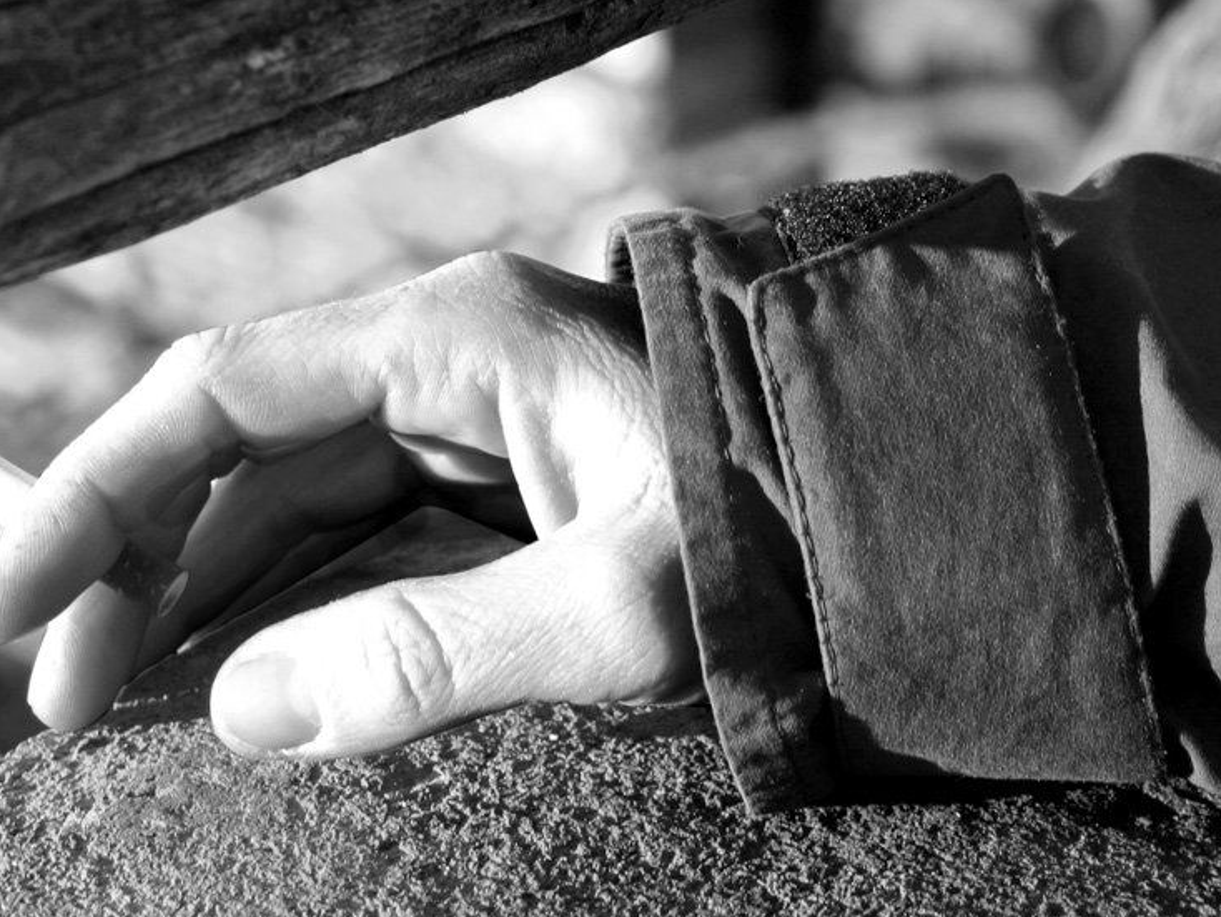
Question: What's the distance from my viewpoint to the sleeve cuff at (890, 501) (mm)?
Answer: Roughly 422 millimeters.

